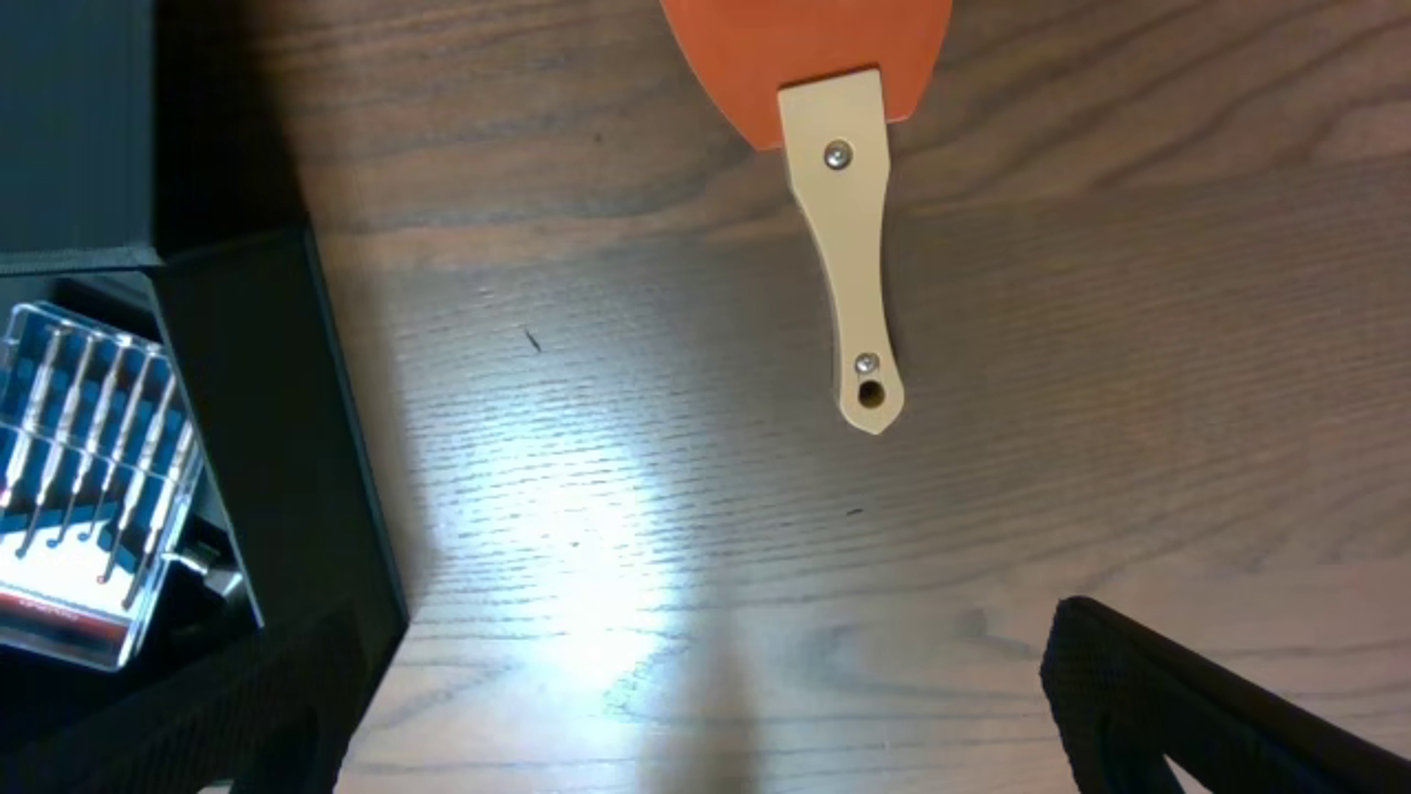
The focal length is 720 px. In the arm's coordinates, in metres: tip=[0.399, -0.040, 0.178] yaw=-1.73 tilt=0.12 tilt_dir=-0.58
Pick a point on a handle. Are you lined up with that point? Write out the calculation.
Handle: pixel (830, 109)
Spot straight below the gripper: (678, 327)
Error right in the image ≈ 0.049 m
Error up in the image ≈ 0.078 m
Image right, in the arm's axes = (cos(yaw), sin(yaw)) = (cos(-1.73), sin(-1.73)) = (-0.159, -0.987)
Image up, in the arm's axes = (-sin(yaw), cos(yaw)) = (0.987, -0.159)
Move = error right × image right + error up × image up = 0.049 × (-0.159, -0.987) + 0.078 × (0.987, -0.159) = (0.069, -0.061) m
New position = tip + move = (0.399, -0.040) + (0.069, -0.061) = (0.468, -0.101) m
Distance to move = √(0.069² + (-0.061)²) = 0.092 m
Lined up (within 0.02 m)? 0.092 ≥ 0.02, so no
